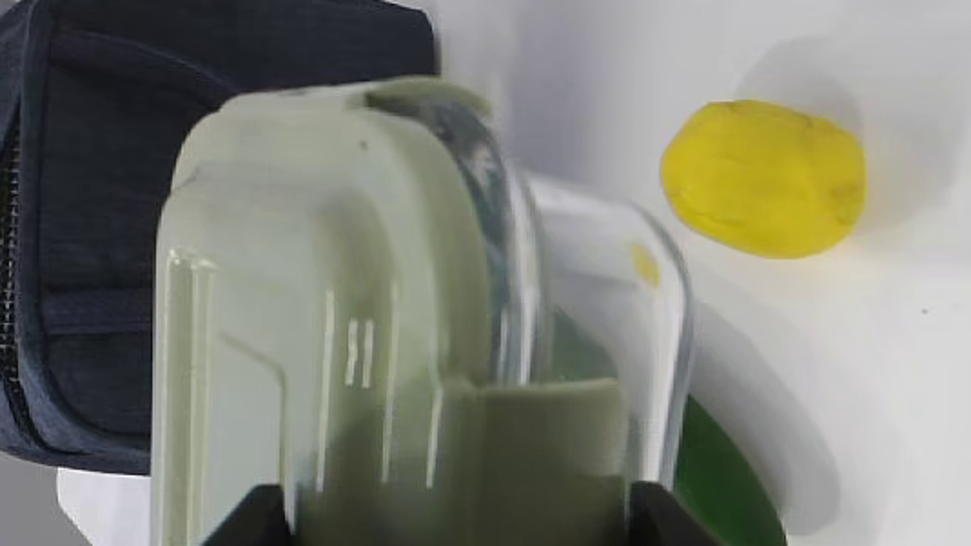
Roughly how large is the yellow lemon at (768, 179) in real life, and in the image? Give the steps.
Physical span ≈ 6.2 cm
Edges: (667, 150), (860, 207)
Apparent span = √((860 − 667)² + (207 − 150)²) = 201 px
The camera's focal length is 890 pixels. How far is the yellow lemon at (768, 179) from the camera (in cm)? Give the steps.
Depth = focal length × physical span ÷ apparent span = 890 × 6.2 ÷ 201 = 27.5 cm
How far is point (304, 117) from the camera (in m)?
0.121
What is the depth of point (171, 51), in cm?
37.5
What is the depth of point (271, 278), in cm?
12.2
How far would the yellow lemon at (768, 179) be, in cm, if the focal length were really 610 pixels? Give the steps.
Depth = focal length × physical span ÷ apparent span = 610 × 6.2 ÷ 201 = 18.8 cm
